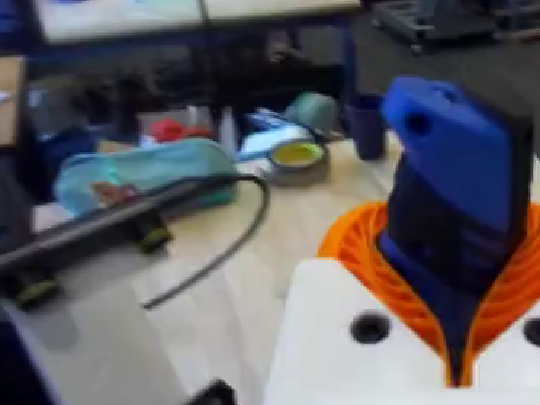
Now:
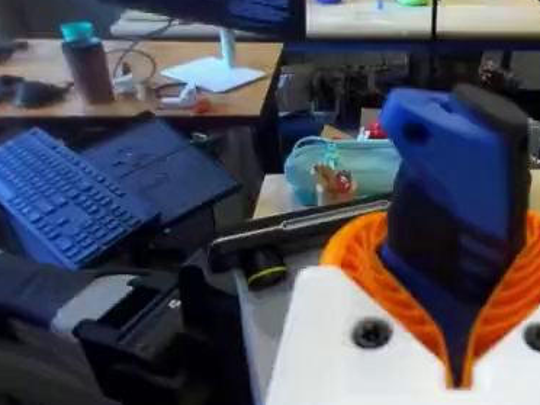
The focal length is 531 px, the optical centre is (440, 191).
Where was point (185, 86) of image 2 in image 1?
out of view
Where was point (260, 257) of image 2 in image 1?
[26, 279]
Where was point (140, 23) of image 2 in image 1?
out of view
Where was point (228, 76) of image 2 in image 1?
out of view
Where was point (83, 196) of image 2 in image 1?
out of view
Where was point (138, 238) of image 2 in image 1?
out of view
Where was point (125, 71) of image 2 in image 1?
out of view
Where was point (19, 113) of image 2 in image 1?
out of view
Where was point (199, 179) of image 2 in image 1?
out of view
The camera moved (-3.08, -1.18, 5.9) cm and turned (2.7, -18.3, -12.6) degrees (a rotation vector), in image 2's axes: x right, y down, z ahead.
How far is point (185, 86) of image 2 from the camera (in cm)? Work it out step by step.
In image 1: out of view, so can't triangulate
Estimated depth ≈ 110.4 cm
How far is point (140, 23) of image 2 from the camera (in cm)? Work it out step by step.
In image 1: out of view, so can't triangulate
Estimated depth ≈ 141.2 cm
